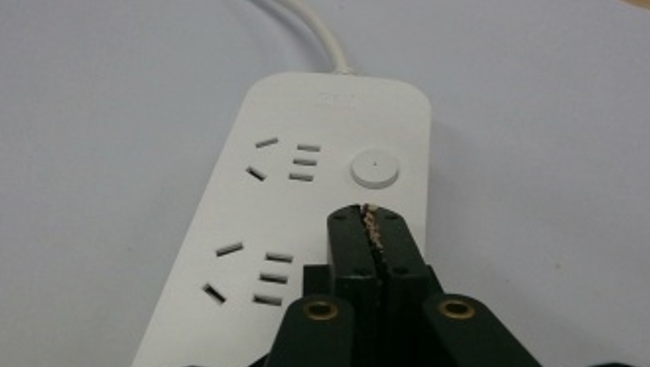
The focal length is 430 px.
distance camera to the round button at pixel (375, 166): 133 millimetres
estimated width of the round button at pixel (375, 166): 15 millimetres
